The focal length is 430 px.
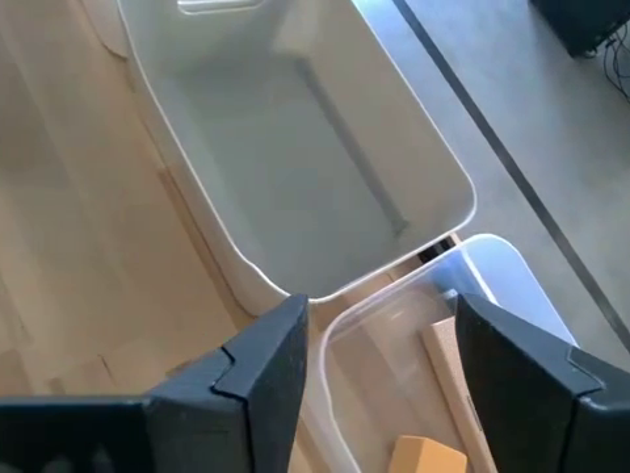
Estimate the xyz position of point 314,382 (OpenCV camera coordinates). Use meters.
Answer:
(0.000, 0.088, 0.256)

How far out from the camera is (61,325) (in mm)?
225

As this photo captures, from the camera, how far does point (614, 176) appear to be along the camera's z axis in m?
1.96

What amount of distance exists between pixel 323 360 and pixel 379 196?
12.3 cm

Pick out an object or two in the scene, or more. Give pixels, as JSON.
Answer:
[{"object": "clear bin", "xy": [445, 327]}]

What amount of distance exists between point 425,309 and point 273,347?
0.24 metres

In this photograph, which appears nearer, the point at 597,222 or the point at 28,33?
the point at 28,33

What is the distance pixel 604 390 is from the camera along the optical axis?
0.188 feet

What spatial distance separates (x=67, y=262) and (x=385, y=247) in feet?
0.63

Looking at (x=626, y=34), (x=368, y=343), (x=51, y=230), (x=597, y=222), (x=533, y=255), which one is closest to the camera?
(x=51, y=230)

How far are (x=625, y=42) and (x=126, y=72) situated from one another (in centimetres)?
316.2

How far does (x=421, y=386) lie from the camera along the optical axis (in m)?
0.27

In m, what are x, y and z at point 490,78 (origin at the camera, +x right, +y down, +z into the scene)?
(0.808, -0.728, 1.899)

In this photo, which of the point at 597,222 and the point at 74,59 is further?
the point at 597,222

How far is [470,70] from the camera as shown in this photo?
6.141 feet

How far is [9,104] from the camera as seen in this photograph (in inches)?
10.22

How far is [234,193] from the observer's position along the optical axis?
286 mm

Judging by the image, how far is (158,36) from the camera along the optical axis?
0.846ft
